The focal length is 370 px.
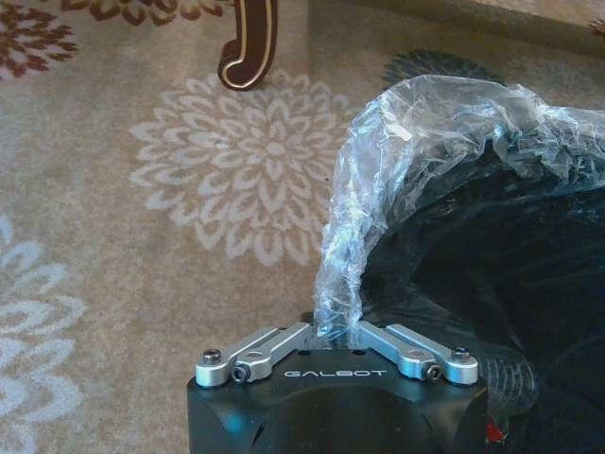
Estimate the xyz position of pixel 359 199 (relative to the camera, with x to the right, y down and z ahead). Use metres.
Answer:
(0.024, -0.015, 0.165)

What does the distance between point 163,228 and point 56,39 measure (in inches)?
18.03

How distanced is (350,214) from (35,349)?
1.344 feet

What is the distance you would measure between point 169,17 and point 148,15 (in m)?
0.041

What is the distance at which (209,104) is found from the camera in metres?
0.659

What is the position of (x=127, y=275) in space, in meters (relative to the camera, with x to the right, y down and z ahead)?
(-0.221, 0.054, 0.462)

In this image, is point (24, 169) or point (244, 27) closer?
point (24, 169)

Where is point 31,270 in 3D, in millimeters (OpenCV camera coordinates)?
(-326, 45, 441)

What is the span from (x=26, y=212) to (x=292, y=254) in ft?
1.154

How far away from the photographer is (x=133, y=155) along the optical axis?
56.4cm

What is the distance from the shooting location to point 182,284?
18.55 inches

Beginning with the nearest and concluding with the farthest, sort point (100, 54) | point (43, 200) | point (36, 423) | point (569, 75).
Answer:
point (36, 423) → point (43, 200) → point (100, 54) → point (569, 75)

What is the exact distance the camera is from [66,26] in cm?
69.2

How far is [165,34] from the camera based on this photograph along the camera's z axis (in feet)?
2.436

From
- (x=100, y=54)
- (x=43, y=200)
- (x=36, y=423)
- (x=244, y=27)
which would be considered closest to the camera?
(x=36, y=423)

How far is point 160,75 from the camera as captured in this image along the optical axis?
2.211 ft

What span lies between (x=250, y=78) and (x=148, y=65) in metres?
0.189

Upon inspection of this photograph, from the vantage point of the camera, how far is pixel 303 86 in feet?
2.436

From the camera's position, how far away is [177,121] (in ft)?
2.038

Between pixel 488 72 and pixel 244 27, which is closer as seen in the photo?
pixel 244 27

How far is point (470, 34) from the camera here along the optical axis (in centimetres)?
102.7

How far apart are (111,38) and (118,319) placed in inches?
22.17

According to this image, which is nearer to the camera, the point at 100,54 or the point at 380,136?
the point at 380,136
